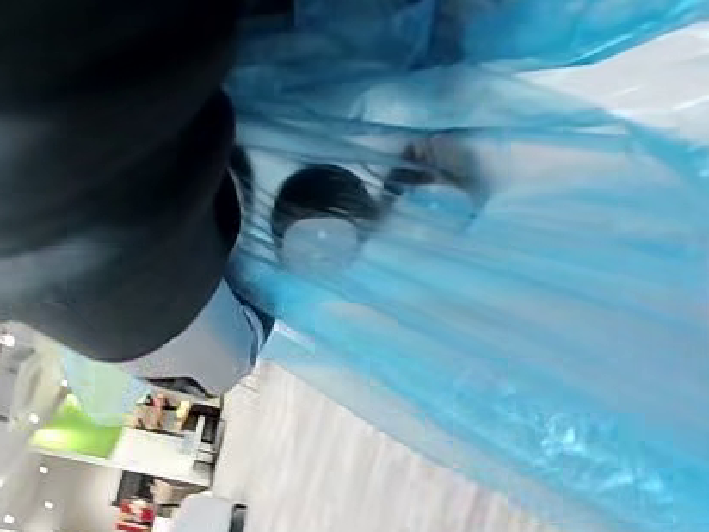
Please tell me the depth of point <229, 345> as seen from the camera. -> approx. 0.238 metres
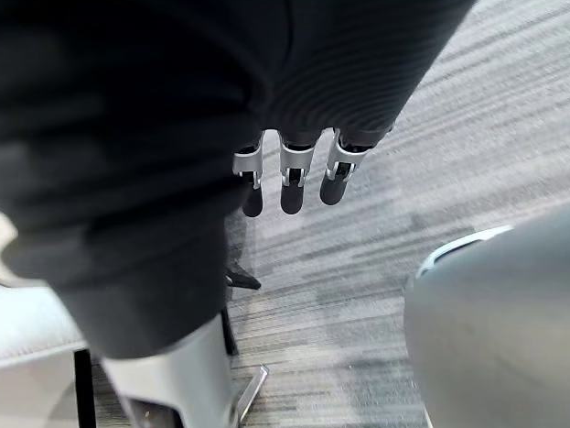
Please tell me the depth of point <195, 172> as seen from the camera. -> approx. 0.050 metres
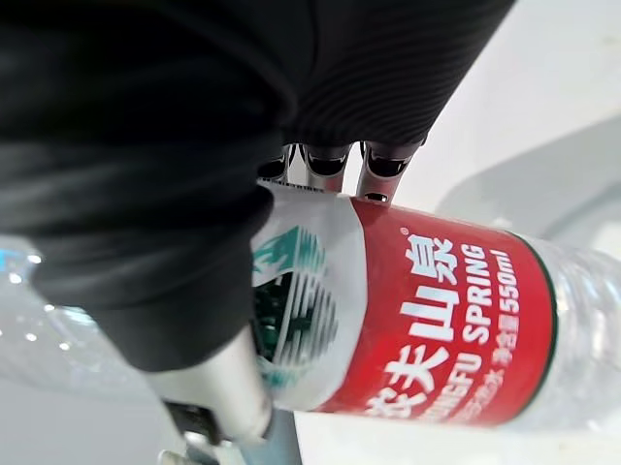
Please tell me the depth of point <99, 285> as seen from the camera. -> approx. 0.048 metres
